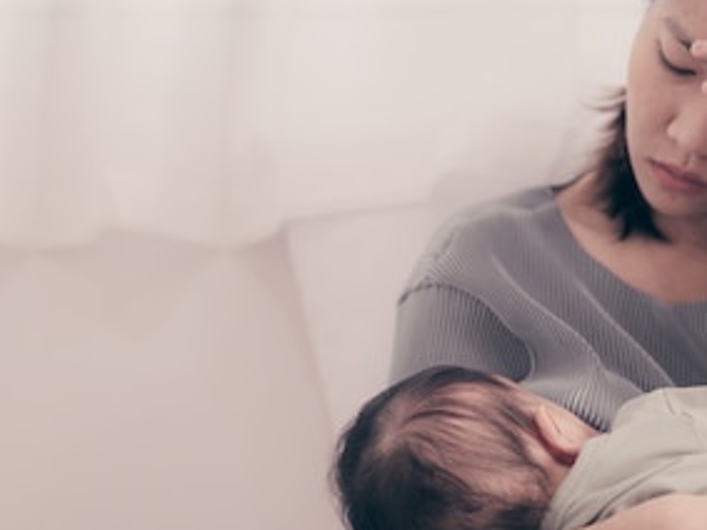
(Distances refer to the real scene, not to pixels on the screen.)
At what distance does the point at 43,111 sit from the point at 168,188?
0.49ft

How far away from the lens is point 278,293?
175 cm

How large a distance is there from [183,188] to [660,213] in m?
0.48

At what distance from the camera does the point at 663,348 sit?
1.50m

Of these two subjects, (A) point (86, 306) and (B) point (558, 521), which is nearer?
(B) point (558, 521)

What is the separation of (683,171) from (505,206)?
22 centimetres

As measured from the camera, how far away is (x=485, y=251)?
1.51 m

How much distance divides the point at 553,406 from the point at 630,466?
8 cm

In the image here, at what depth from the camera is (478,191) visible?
1708mm

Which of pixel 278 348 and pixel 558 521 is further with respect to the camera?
pixel 278 348

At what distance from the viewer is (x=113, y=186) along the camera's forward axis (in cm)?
172

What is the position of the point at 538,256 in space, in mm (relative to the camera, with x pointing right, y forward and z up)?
(163, 1520, 8)

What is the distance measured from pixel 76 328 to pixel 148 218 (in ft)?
0.45

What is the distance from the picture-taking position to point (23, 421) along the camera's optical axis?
1.74m

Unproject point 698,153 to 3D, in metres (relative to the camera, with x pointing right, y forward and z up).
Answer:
(0.28, 1.39, 0.09)

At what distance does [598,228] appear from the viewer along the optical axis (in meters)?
1.57

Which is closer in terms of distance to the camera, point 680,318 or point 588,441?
point 588,441

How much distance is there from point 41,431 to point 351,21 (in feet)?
1.70

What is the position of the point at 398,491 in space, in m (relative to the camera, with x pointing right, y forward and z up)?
(0.03, 1.21, -0.16)

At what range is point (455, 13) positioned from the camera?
1.72 metres

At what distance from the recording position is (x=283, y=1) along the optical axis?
1.72 metres
